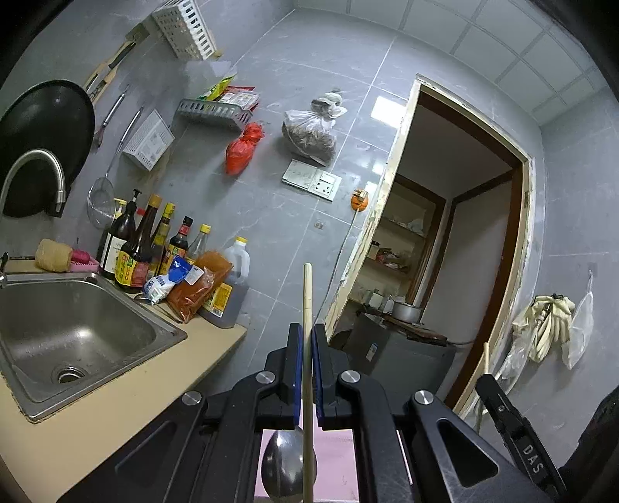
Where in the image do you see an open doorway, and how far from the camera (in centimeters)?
[444, 247], 177.1 centimeters

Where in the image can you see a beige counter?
[115, 410]

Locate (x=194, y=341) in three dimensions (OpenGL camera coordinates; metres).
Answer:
(-0.245, -0.158, -0.470)

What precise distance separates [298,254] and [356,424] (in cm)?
65.8

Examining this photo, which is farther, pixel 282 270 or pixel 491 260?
pixel 491 260

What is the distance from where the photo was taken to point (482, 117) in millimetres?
717

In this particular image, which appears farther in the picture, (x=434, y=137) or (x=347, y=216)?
(x=434, y=137)

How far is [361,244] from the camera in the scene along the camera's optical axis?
72.7cm

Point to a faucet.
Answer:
(60, 175)

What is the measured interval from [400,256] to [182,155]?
1.895 m

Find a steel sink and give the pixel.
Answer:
[73,325]

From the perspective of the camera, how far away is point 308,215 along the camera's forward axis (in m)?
0.712

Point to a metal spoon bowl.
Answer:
[284, 464]

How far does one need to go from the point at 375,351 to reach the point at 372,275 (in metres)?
1.047

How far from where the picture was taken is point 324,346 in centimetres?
10.4

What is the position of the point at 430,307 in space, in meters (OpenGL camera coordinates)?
(0.984, -0.294, -1.695)

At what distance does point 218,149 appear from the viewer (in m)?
0.711

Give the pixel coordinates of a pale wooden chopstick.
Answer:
[307, 293]

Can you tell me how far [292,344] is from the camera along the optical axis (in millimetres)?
103

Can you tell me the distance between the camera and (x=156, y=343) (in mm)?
382

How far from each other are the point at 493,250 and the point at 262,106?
1.429 metres

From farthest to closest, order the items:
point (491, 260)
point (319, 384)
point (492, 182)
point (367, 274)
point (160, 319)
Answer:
point (367, 274), point (492, 182), point (491, 260), point (160, 319), point (319, 384)

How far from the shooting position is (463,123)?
808mm
